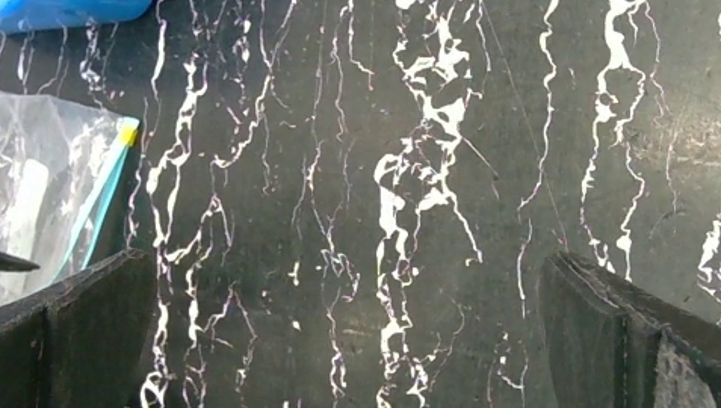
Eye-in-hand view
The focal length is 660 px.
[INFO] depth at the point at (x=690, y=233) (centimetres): 31.7
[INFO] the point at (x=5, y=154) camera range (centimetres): 64.4
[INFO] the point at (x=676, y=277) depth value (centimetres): 31.9
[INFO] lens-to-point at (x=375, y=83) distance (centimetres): 41.9
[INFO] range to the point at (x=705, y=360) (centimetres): 7.8
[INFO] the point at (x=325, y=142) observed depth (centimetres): 43.8
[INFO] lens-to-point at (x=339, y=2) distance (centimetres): 43.6
